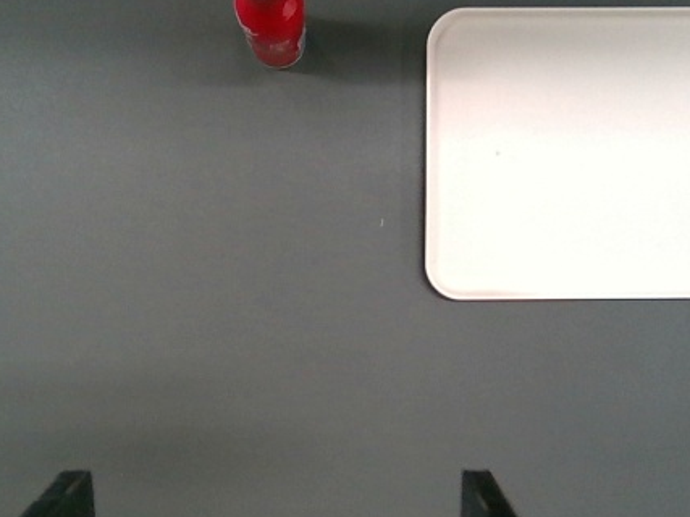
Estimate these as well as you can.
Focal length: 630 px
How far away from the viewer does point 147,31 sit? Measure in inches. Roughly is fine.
22
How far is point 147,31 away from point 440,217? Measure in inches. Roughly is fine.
13
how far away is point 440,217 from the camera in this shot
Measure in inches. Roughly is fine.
23
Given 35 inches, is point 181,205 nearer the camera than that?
yep
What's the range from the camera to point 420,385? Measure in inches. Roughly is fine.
23
